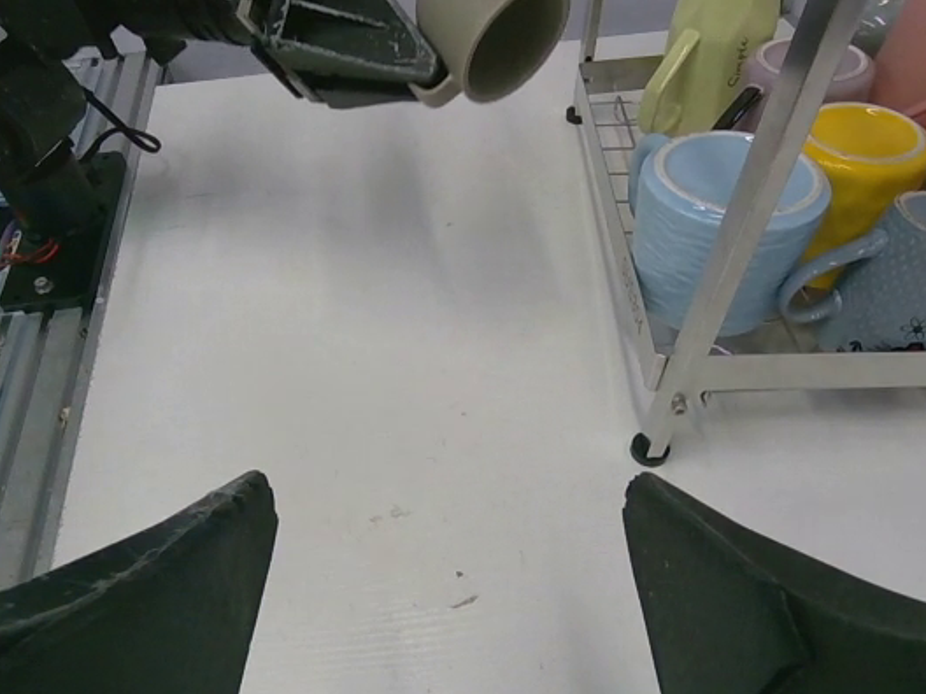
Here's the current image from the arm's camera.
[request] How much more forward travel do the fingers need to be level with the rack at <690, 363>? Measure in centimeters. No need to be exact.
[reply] 16cm.
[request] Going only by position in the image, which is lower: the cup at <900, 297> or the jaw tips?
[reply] The jaw tips are lower in the image.
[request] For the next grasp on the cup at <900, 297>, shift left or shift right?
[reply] Right.
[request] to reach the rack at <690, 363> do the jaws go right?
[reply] Yes.
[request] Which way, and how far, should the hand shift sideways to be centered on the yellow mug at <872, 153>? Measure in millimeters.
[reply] From here, 240mm right.
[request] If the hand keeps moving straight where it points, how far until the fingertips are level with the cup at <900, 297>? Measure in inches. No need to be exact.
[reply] 8in along the approach axis.
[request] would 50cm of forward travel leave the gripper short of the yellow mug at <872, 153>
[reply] No.
